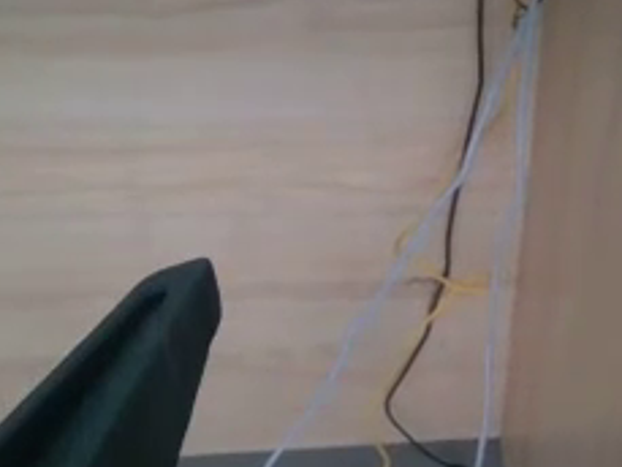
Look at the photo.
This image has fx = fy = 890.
Measure the straight-line distance from the surface at column 531, row 63 to the surface at column 362, row 267.
A: 326mm
B: 55mm
C: 181mm
D: 100mm
A
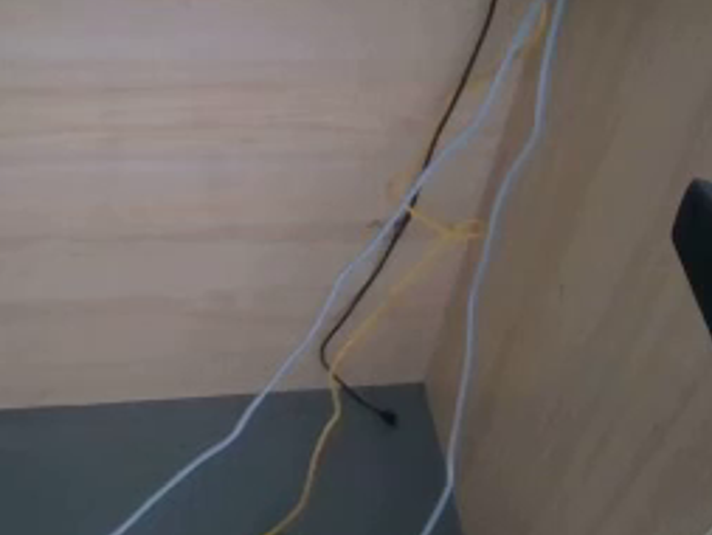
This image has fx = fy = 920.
Measure the straight-line distance from the surface at column 63, row 229 to the surface at column 35, row 308.
A: 138mm
B: 74mm
A
